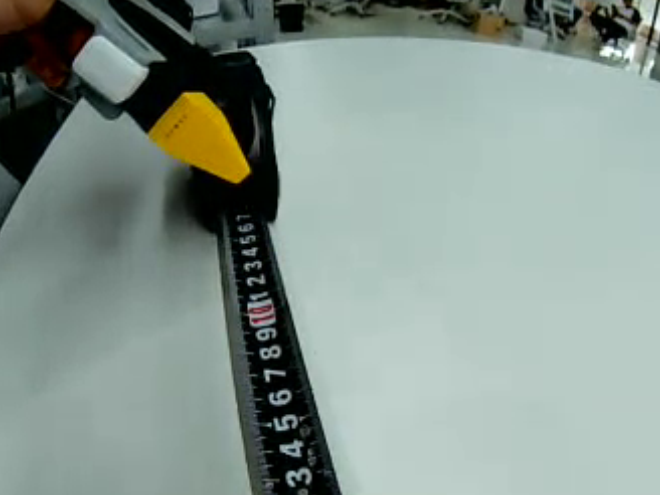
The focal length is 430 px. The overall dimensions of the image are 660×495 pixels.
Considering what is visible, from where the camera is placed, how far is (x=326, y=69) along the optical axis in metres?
0.45

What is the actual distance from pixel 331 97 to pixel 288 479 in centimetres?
34.2

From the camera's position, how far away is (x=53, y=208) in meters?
0.27

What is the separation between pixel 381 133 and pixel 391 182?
0.07 m

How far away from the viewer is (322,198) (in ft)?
0.83

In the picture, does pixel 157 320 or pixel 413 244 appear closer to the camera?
pixel 157 320

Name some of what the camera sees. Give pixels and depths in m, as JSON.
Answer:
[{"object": "case", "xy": [248, 121], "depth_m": 0.209}, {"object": "blade", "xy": [274, 401], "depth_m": 0.136}]

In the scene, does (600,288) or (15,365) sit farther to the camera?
(600,288)

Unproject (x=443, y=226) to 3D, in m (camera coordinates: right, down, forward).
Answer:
(0.064, -0.013, 0.235)

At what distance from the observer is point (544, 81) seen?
0.48m

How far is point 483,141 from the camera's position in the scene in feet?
1.05

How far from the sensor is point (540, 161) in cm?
30.2

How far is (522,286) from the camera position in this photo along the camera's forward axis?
0.20 metres

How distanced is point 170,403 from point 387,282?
0.369 ft

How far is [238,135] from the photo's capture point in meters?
0.21

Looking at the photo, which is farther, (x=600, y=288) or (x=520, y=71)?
(x=520, y=71)

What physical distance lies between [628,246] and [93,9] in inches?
13.14

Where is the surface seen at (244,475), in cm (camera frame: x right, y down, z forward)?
(-3.0, 7.9, 13.1)
